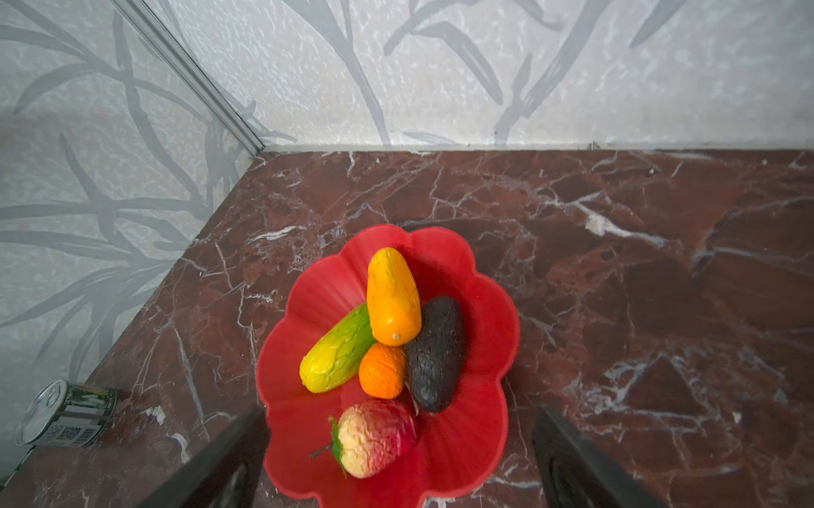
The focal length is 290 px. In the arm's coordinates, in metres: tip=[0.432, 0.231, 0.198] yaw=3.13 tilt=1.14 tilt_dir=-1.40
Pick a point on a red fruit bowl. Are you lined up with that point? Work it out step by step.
Red fruit bowl: at (453, 459)
Where the gripper would land, going straight down: (470, 453)
Gap right in the picture ≈ -0.014 m
Gap up in the picture ≈ -0.003 m
Picture right, in the arm's axes = (cos(yaw), sin(yaw)) = (cos(3.13), sin(3.13)) = (-1.000, 0.012)
Picture up, in the arm's axes = (-sin(yaw), cos(yaw)) = (-0.012, -1.000)
Move = gap right × picture right + gap up × picture up = -0.014 × (-1.000, 0.012) + (-0.003) × (-0.012, -1.000) = (0.014, 0.003) m
Goal = tip + move = (0.432, 0.231) + (0.014, 0.003) = (0.446, 0.234) m
Distance to move = √(0.014² + 0.003²) = 0.014 m
Lined up (within 0.02 m)? 0.014 < 0.02, so yes
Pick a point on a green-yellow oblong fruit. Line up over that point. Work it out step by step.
Green-yellow oblong fruit: at (332, 362)
Where the gripper would land, going straight down: (470, 453)
Gap right in the picture ≈ -0.119 m
Gap up in the picture ≈ 0.072 m
Picture right, in the arm's axes = (cos(yaw), sin(yaw)) = (cos(3.13), sin(3.13)) = (-1.000, 0.012)
Picture up, in the arm's axes = (-sin(yaw), cos(yaw)) = (-0.012, -1.000)
Move = gap right × picture right + gap up × picture up = -0.119 × (-1.000, 0.012) + 0.072 × (-0.012, -1.000) = (0.118, -0.073) m
Goal = tip + move = (0.432, 0.231) + (0.118, -0.073) = (0.550, 0.158) m
Distance to move = √(0.118² + (-0.073)²) = 0.139 m
Already lined up (within 0.02 m)? 0.139 ≥ 0.02, so no
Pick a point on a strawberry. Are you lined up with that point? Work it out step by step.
Strawberry: at (374, 429)
Where the gripper would land, going straight down: (470, 453)
Gap right in the picture ≈ -0.070 m
Gap up in the picture ≈ 0.016 m
Picture right, in the arm's axes = (cos(yaw), sin(yaw)) = (cos(3.13), sin(3.13)) = (-1.000, 0.012)
Picture up, in the arm's axes = (-sin(yaw), cos(yaw)) = (-0.012, -1.000)
Move = gap right × picture right + gap up × picture up = -0.070 × (-1.000, 0.012) + 0.016 × (-0.012, -1.000) = (0.070, -0.017) m
Goal = tip + move = (0.432, 0.231) + (0.070, -0.017) = (0.502, 0.214) m
Distance to move = √(0.070² + (-0.017)²) = 0.072 m
Lined up (within 0.02 m)? 0.072 ≥ 0.02, so no
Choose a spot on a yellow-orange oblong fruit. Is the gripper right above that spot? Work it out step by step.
Yellow-orange oblong fruit: at (394, 305)
Where the gripper would land, going straight down: (470, 453)
Gap right in the picture ≈ -0.039 m
Gap up in the picture ≈ 0.094 m
Picture right, in the arm's axes = (cos(yaw), sin(yaw)) = (cos(3.13), sin(3.13)) = (-1.000, 0.012)
Picture up, in the arm's axes = (-sin(yaw), cos(yaw)) = (-0.012, -1.000)
Move = gap right × picture right + gap up × picture up = -0.039 × (-1.000, 0.012) + 0.094 × (-0.012, -1.000) = (0.038, -0.094) m
Goal = tip + move = (0.432, 0.231) + (0.038, -0.094) = (0.470, 0.137) m
Distance to move = √(0.038² + (-0.094)²) = 0.101 m
Lined up (within 0.02 m)? 0.101 ≥ 0.02, so no
